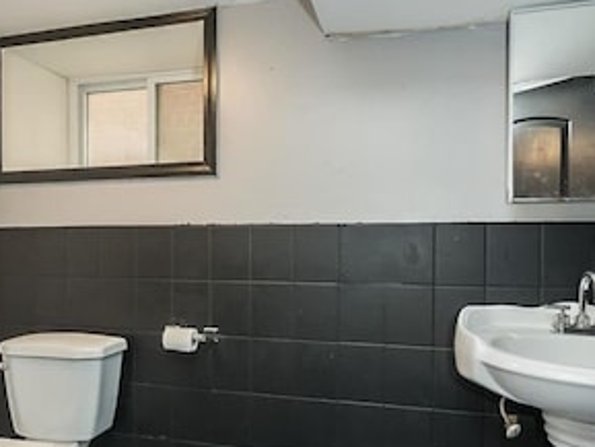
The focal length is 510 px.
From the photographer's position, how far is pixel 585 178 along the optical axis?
1.62 meters

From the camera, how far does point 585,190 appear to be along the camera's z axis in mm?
1613

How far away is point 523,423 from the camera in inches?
63.2

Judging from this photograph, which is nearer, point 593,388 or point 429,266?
point 593,388

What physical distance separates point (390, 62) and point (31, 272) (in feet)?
5.14

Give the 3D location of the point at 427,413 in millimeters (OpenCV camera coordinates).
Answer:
(401, 609, 1647)

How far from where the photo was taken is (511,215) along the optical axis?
166cm

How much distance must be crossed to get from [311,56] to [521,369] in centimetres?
119

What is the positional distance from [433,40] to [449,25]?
0.06 meters

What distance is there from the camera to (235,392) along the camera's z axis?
5.76ft

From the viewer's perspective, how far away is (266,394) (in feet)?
5.70

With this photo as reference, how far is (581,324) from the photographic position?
1482mm

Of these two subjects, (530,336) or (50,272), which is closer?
(530,336)

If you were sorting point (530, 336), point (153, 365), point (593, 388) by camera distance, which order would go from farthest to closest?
point (153, 365) > point (530, 336) > point (593, 388)

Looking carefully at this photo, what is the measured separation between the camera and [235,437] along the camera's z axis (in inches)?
68.8

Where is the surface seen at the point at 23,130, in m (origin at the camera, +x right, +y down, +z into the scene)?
(-1.20, -0.40, 2.10)

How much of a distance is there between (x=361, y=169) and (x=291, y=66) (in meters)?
0.44

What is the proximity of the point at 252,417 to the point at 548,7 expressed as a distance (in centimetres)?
160

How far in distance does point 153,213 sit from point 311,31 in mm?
855

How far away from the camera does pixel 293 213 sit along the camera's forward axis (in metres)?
1.77

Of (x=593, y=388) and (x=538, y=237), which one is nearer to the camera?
(x=593, y=388)

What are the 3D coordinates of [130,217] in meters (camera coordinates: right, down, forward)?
(-0.65, -0.02, 1.89)

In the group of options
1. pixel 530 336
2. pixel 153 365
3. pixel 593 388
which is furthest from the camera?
pixel 153 365
